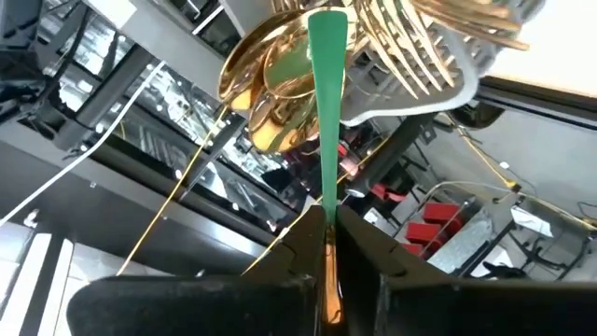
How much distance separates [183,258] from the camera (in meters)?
3.44

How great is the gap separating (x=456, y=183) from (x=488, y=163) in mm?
1110

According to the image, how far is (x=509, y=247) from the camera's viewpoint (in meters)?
3.29

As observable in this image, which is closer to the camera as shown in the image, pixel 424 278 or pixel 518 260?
pixel 424 278

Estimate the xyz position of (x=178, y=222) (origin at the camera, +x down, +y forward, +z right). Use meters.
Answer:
(0.553, 3.235, -1.319)

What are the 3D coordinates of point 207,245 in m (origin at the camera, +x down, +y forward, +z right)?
(0.859, 3.507, -1.091)

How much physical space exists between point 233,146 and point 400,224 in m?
2.61

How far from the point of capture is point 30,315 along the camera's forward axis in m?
1.75

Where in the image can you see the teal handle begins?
(328, 168)

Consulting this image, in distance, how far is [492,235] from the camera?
137.21 inches

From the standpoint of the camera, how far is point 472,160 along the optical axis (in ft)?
9.39

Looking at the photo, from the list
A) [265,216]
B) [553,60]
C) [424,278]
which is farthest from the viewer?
[265,216]

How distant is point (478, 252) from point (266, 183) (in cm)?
261.3

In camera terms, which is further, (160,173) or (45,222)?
(160,173)

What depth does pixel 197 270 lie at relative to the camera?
3584mm

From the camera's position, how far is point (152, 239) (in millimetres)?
3174

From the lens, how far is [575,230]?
2.46 meters

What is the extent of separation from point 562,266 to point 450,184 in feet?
4.60
